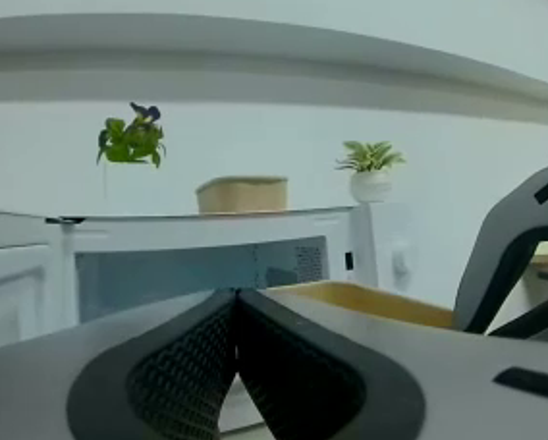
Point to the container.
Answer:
(390, 307)

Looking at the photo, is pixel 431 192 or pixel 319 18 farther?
pixel 431 192

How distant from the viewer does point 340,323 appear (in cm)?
9.2

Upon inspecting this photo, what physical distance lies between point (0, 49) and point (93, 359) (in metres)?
0.935

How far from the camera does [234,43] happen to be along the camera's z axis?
0.672 meters

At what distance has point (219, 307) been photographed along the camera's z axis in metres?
0.102

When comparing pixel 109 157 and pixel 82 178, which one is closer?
pixel 109 157

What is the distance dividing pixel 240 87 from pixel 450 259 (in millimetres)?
886

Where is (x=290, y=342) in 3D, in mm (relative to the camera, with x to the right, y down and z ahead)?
(5, 36, 87)

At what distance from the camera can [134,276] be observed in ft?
1.647

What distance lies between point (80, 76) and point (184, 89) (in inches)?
11.40

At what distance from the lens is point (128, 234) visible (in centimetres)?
26.0

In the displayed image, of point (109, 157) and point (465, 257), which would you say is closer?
point (109, 157)

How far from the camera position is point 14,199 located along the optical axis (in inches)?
21.68

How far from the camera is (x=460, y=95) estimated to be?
1.027m

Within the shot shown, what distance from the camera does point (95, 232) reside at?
0.810 ft

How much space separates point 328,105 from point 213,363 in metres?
0.841

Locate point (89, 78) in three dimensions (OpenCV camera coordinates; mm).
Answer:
(-481, -352, 602)
